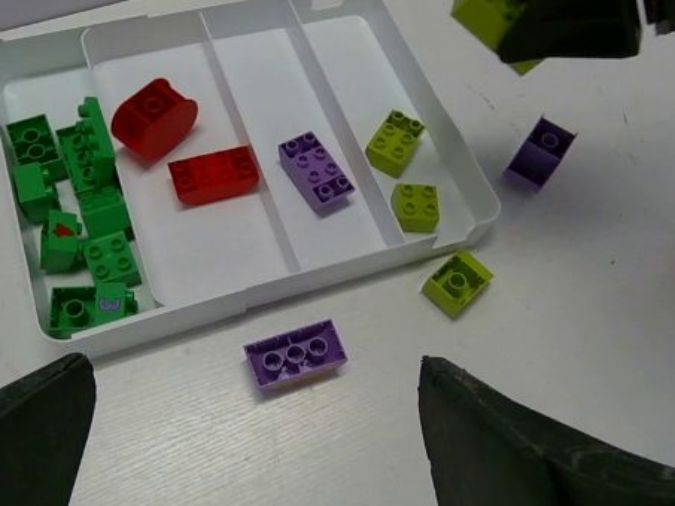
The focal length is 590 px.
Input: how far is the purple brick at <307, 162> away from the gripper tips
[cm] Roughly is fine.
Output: Around 33 centimeters
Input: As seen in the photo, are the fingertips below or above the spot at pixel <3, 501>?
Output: Above
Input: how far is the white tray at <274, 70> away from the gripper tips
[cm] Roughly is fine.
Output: Around 43 centimeters
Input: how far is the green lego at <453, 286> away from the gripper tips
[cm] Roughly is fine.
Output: Around 31 centimeters
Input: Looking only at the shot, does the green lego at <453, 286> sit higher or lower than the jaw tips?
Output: Higher
